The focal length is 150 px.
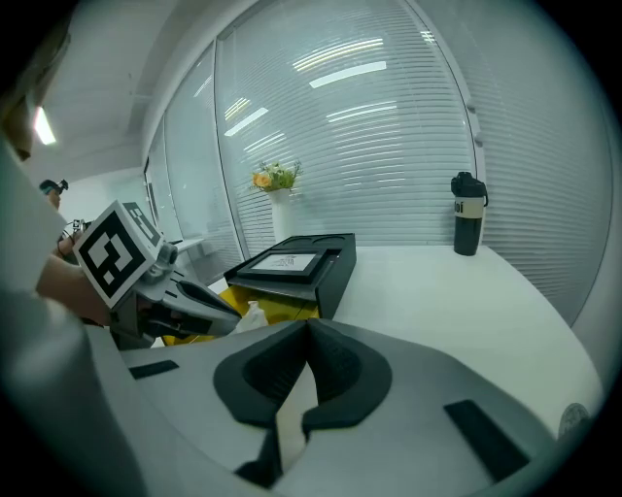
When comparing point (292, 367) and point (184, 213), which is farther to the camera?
point (184, 213)

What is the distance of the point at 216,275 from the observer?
3.836 feet

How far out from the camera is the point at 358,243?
20.84 inches

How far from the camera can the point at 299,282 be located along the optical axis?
21.7cm

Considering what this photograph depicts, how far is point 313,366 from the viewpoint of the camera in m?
0.090

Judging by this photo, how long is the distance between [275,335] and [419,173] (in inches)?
20.89

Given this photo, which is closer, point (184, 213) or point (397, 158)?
point (397, 158)

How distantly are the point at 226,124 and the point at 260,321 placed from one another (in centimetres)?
95.1

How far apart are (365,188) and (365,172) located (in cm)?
5.5

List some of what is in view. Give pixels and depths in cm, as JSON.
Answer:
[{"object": "paper", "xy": [254, 314], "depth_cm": 15.6}]

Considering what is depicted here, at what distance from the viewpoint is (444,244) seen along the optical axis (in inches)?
15.27

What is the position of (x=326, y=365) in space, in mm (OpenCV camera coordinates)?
(9, 75, 77)

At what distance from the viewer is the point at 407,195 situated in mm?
403

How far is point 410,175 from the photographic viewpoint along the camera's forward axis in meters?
0.378

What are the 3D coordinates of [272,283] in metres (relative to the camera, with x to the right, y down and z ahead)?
(-0.063, 0.063, 0.232)

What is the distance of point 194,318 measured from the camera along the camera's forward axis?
0.115 meters

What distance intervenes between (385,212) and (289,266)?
14.78 inches

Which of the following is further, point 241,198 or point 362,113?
point 241,198
